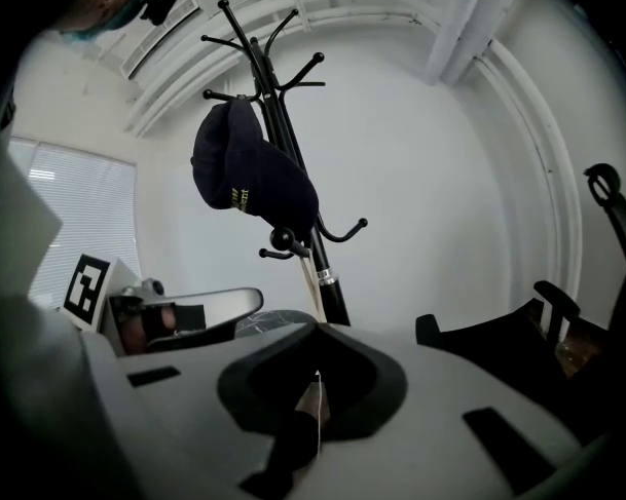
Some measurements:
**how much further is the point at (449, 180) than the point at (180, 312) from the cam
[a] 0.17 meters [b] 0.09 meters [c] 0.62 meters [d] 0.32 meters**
[c] 0.62 meters

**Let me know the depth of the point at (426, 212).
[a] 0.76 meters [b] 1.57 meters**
[a] 0.76 meters

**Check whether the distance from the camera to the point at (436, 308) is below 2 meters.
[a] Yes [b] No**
[a] Yes

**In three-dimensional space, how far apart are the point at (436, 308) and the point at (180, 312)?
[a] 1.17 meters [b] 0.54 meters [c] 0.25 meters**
[a] 1.17 meters

